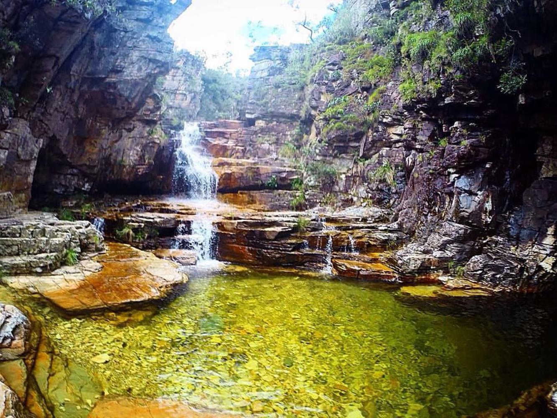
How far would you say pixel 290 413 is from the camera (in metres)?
4.56

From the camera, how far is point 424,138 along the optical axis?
13.5 metres

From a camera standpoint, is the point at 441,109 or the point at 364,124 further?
the point at 364,124

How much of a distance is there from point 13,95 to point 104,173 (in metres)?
5.51

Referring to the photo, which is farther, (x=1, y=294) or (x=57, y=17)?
(x=57, y=17)

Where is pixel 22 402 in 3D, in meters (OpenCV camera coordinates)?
(-2.61, 1.98, 3.75)

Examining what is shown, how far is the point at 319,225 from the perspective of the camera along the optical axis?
1277cm

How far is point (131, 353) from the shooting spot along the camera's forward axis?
5590 millimetres

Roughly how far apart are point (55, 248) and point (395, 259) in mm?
8979

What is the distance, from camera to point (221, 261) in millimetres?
11984

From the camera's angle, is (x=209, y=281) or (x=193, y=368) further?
(x=209, y=281)

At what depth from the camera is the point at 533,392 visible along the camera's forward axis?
525 cm

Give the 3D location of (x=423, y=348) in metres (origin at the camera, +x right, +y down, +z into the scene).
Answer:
(2.56, 2.46, 6.48)

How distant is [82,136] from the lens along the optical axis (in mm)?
14641

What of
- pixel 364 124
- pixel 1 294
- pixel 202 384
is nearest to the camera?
pixel 202 384

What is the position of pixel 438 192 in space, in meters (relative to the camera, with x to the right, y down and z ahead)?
(5.32, -0.55, 12.20)

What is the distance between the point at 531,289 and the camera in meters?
9.75

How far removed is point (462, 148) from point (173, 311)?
9.60 meters

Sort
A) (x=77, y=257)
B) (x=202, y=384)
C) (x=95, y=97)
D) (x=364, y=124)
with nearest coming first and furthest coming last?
(x=202, y=384) < (x=77, y=257) < (x=95, y=97) < (x=364, y=124)

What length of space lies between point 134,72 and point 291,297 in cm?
1118

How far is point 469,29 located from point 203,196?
12.9 m

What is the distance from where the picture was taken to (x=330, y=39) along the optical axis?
23.5 meters

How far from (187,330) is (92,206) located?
9787 mm
